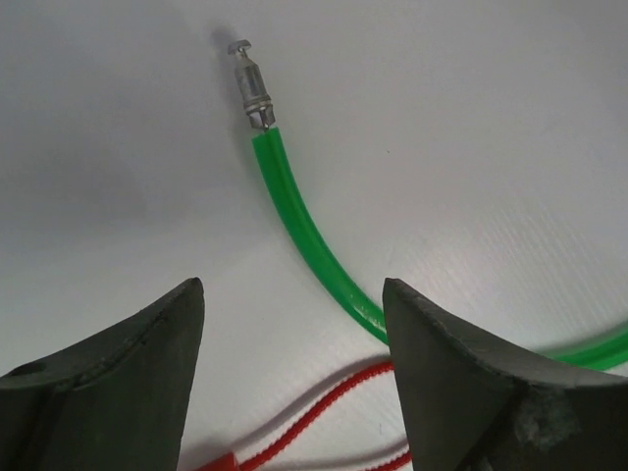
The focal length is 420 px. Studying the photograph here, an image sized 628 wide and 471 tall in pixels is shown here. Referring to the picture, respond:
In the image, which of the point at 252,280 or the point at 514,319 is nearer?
the point at 252,280

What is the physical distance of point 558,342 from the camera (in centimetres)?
23.7

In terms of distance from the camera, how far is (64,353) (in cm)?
8.1

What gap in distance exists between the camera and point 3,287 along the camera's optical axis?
156 millimetres

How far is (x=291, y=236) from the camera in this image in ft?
0.60

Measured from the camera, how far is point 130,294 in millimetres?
169

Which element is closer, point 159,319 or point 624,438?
point 624,438

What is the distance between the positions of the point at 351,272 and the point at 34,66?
0.486 ft

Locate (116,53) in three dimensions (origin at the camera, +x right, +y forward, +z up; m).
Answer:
(-0.073, 0.151, 0.067)

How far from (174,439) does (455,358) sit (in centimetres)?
7.5

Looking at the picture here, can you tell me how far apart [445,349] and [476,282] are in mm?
139

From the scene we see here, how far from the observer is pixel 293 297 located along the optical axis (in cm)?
18.9

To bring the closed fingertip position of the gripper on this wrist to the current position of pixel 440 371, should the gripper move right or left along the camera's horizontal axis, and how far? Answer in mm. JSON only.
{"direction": "right", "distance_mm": 34}

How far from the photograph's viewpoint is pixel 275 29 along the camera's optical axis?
0.17 meters

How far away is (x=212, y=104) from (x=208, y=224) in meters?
0.05

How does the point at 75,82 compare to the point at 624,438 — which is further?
the point at 75,82

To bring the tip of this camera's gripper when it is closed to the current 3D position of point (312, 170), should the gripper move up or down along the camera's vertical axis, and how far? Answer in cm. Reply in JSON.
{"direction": "up", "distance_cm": 4.6}

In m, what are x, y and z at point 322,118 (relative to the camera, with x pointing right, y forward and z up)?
(0.003, 0.177, 0.049)

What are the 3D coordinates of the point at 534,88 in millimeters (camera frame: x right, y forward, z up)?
(103, 201, 69)

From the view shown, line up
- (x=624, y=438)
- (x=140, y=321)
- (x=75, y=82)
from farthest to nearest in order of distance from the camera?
1. (x=75, y=82)
2. (x=140, y=321)
3. (x=624, y=438)

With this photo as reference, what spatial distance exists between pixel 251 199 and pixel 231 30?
0.07 metres

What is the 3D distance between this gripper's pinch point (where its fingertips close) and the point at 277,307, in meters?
0.04

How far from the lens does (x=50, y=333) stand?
0.538 ft

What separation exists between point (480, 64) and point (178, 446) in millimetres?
191

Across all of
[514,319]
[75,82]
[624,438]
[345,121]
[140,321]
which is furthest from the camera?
[514,319]

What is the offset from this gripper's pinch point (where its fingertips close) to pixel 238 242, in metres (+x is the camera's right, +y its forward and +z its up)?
(-0.024, 0.028, 0.015)

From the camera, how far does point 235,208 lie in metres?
0.17
